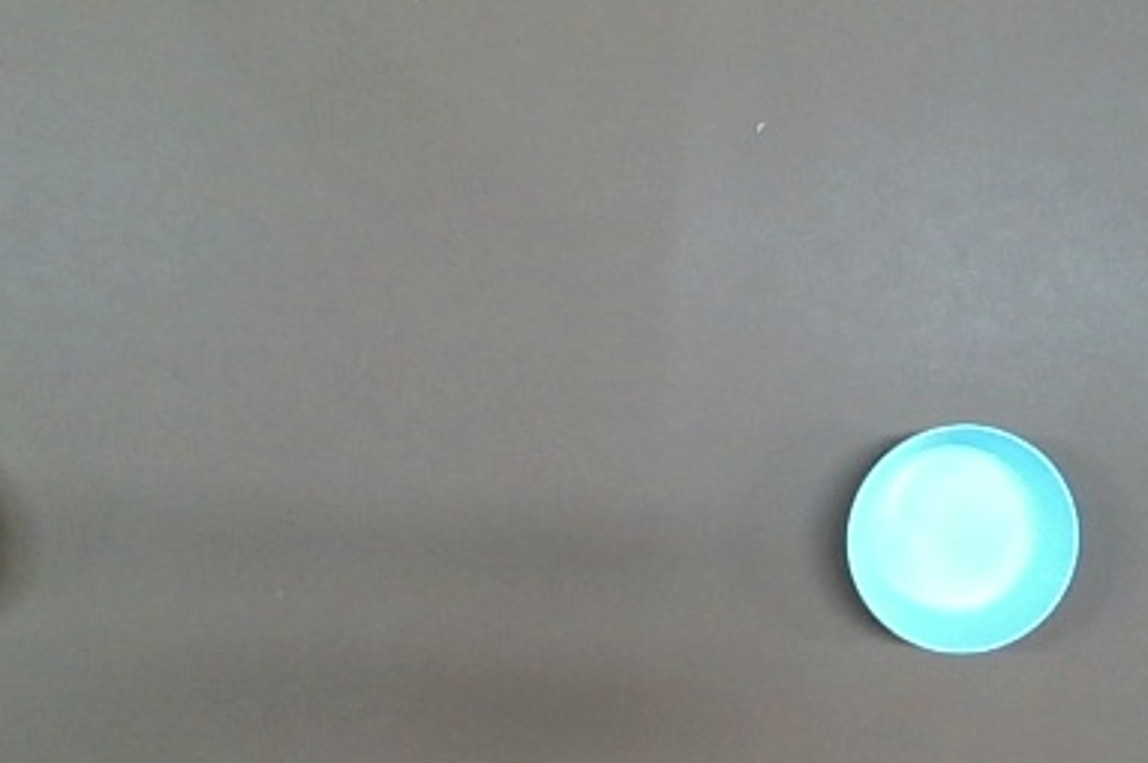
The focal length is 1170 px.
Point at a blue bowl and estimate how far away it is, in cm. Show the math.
Position in the image: (960, 539)
Edges: (848, 539), (1077, 539)
Size in the image = 1077 - 848 = 229 px
Actual size ~ 12.0 cm
Distance = focal length * actual size / size in the image = 1170 * 12.0 / 229 = 61.3 cm
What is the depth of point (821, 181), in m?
0.617
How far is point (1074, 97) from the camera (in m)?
0.605
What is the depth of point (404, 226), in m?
0.627
